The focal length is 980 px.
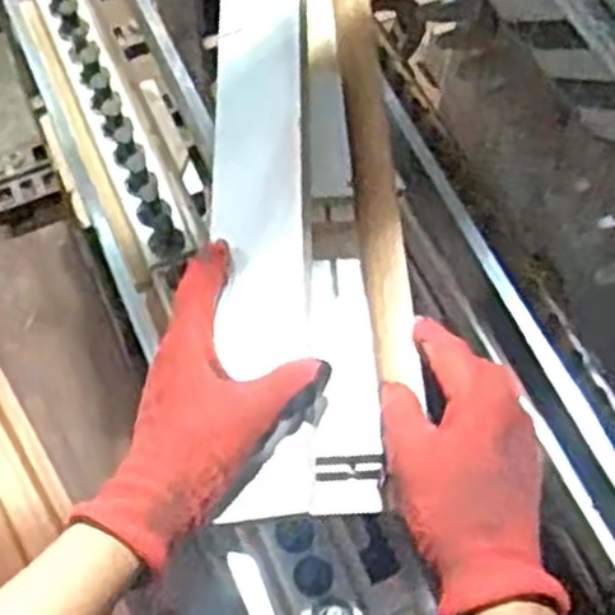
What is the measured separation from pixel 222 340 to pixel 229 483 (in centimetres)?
9.6

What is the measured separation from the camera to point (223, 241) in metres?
0.60

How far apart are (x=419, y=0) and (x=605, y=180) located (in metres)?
0.23

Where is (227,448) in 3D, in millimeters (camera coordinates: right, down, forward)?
(-41, 73, 505)

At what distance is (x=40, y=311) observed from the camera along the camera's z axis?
1290 millimetres

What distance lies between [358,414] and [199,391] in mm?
101

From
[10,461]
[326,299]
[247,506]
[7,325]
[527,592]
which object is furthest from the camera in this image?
[7,325]

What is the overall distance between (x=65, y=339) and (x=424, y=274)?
2.069ft

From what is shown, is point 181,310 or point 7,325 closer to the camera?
point 181,310

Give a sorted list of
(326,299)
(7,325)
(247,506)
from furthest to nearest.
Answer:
(7,325), (326,299), (247,506)

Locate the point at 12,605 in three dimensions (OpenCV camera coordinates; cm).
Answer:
(-13.8, 13.9, 45.5)

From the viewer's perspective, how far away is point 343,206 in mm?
639

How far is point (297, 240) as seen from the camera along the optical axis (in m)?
0.59

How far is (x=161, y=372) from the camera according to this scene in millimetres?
529

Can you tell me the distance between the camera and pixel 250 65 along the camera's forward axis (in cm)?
66.2

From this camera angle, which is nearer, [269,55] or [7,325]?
[269,55]

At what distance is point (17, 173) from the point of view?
1.66 meters

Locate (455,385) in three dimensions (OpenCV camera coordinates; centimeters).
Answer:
(8.0, 4.2, 53.7)

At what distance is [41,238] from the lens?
4.475 ft

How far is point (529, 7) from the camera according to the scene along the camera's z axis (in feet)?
1.94

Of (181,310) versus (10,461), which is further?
(10,461)

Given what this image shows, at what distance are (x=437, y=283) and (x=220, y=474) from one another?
0.36m

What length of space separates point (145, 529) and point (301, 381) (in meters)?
0.11
